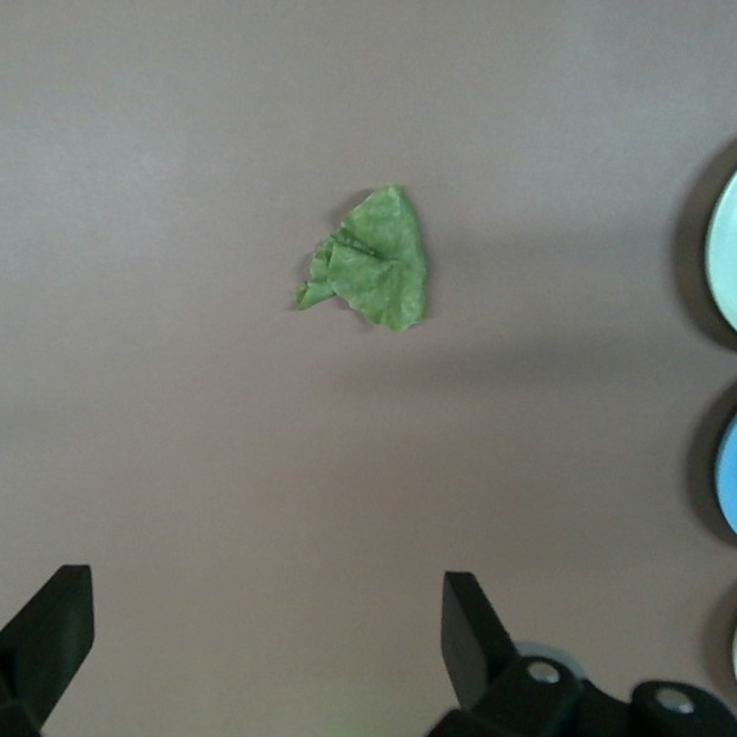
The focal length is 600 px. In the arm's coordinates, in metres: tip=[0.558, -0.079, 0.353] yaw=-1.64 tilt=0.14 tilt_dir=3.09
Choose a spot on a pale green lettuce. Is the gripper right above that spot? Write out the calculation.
Pale green lettuce: pixel (370, 261)
Spot straight below the gripper: (292, 353)
Gap right in the picture ≈ 0.064 m
Gap up in the picture ≈ 0.076 m
Picture right, in the arm's axes = (cos(yaw), sin(yaw)) = (cos(-1.64), sin(-1.64)) = (-0.069, -0.998)
Picture up, in the arm's axes = (-sin(yaw), cos(yaw)) = (0.998, -0.069)
Move = gap right × picture right + gap up × picture up = 0.064 × (-0.069, -0.998) + 0.076 × (0.998, -0.069) = (0.071, -0.069) m
Goal = tip + move = (0.558, -0.079) + (0.071, -0.069) = (0.629, -0.148) m
Distance to move = √(0.071² + (-0.069)²) = 0.099 m
Lined up (within 0.02 m)? 0.099 ≥ 0.02, so no
